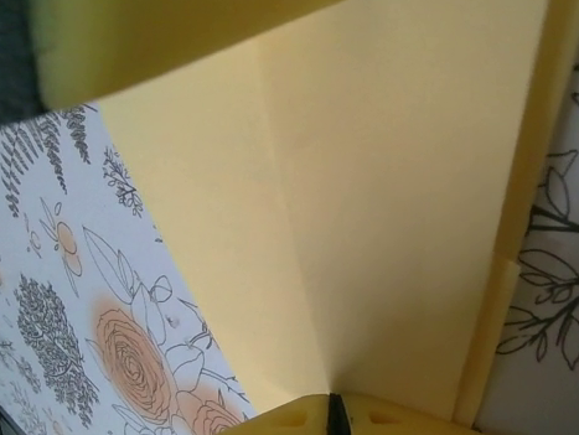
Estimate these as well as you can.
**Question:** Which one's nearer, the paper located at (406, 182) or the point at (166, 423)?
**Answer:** paper located at (406, 182)

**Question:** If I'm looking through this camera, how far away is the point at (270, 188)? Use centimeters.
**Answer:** 8.6

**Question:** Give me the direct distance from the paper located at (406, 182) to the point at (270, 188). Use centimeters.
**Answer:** 2.7

